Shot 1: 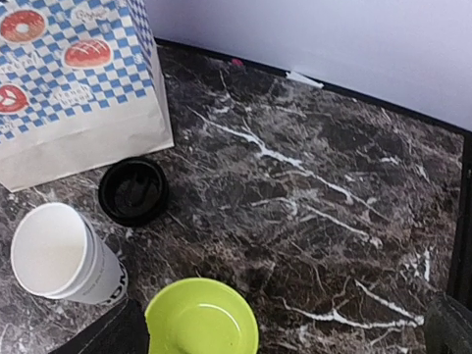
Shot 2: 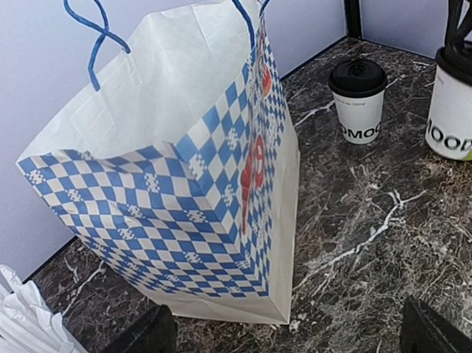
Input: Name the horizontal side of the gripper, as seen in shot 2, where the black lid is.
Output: right
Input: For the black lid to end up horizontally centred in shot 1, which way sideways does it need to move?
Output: right
